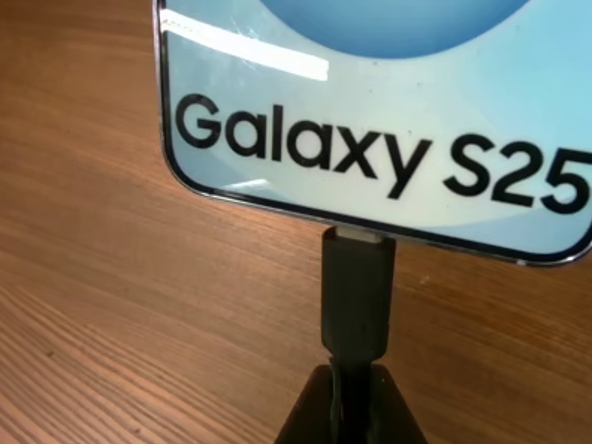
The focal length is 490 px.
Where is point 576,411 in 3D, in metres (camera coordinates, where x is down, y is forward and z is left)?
(0.113, 0.272, -0.166)

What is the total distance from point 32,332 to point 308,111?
435 millimetres

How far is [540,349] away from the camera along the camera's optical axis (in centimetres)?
28.7

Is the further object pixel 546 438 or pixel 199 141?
pixel 546 438

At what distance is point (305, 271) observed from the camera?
1.163ft

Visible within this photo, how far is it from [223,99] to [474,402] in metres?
0.285

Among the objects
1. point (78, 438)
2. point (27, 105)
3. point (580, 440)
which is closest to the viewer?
point (580, 440)

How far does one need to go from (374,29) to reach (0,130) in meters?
0.538

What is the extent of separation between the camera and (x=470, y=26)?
56mm

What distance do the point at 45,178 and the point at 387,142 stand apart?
0.469m

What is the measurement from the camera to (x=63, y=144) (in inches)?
18.54

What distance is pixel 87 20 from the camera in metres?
0.505

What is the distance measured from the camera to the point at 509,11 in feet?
0.178

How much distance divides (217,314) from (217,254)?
4.5cm

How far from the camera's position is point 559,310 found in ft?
0.944

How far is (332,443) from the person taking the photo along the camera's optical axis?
0.070 meters

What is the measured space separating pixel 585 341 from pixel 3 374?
44.2 centimetres

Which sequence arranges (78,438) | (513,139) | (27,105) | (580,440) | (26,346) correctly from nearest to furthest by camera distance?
(513,139), (580,440), (78,438), (26,346), (27,105)

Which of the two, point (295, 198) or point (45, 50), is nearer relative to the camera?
point (295, 198)

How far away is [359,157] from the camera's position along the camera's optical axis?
0.067 metres

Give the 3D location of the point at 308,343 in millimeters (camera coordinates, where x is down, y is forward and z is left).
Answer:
(84, 341, -10)

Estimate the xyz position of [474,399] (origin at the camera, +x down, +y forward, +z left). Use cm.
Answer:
(11.1, 29.4, -11.2)
